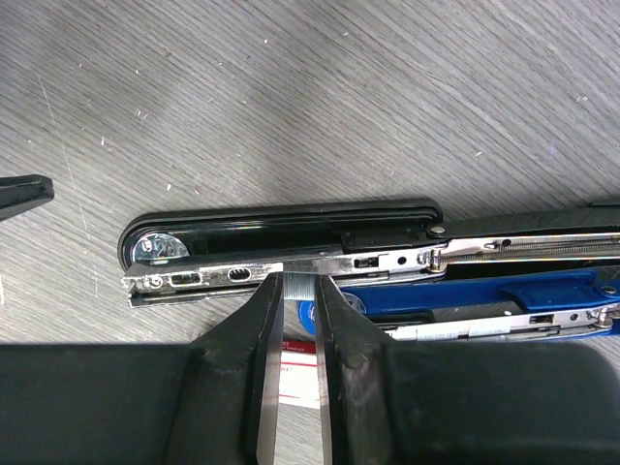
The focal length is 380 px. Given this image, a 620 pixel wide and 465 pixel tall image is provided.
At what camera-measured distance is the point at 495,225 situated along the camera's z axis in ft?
0.568

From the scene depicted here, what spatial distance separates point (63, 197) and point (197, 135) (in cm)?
7.3

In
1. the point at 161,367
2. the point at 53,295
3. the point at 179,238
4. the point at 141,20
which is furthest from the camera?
the point at 53,295

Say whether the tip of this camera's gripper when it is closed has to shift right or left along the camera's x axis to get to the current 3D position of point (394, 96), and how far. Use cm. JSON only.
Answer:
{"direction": "right", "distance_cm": 4.1}

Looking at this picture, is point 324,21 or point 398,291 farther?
point 398,291

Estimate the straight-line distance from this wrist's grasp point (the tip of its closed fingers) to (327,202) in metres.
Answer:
0.050

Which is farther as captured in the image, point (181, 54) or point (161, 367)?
point (181, 54)

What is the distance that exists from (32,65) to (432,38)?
0.168 meters

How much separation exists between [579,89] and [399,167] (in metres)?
0.083

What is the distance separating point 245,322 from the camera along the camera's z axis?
0.310ft

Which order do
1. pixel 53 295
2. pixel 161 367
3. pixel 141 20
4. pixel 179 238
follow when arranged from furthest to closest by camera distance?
pixel 53 295 → pixel 179 238 → pixel 141 20 → pixel 161 367

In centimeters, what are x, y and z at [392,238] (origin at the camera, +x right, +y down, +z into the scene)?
(3.8, 0.1, 16.5)

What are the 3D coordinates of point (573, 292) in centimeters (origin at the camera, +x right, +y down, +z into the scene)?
(12.9, 2.6, 18.1)

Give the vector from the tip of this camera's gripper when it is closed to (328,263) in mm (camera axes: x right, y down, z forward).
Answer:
(13, -6, 15)

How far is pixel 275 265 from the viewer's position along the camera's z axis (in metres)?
0.165

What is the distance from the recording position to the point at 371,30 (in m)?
0.155

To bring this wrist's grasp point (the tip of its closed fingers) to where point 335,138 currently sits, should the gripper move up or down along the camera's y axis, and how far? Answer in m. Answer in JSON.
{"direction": "up", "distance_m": 0.062}

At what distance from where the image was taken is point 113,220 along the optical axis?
0.186 meters

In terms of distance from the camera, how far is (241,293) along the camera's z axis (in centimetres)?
17.0

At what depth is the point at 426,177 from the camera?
0.179 meters

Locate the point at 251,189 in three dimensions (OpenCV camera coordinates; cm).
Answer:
(-2.5, -2.3, 18.1)

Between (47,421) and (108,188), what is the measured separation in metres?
0.171

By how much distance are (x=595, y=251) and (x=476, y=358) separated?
0.181 metres

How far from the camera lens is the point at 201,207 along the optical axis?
184 mm

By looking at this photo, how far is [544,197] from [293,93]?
0.427 feet

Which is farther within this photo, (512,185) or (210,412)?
(512,185)

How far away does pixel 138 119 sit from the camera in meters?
0.168
